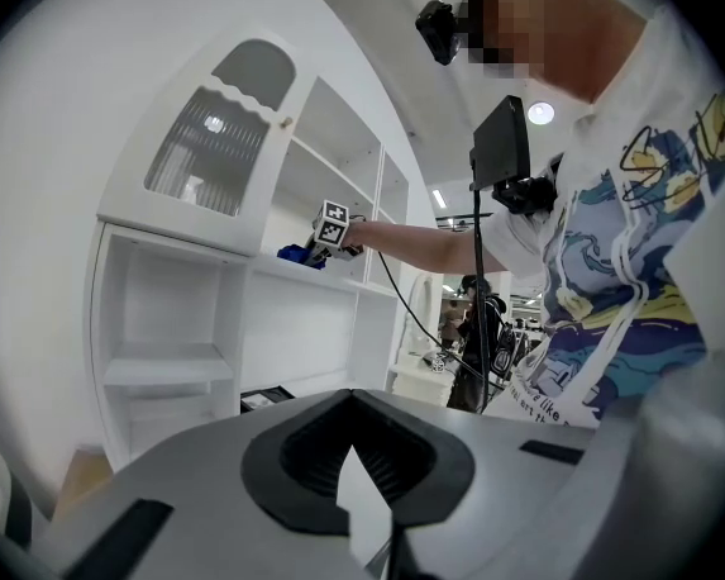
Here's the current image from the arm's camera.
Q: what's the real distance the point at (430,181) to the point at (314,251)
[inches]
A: 220.3
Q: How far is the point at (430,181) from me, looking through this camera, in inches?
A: 189.8
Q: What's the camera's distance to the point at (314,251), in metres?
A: 0.507
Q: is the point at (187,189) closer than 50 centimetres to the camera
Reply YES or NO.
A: YES
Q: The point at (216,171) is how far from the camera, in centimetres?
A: 27.0
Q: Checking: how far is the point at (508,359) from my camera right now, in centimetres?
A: 123.1
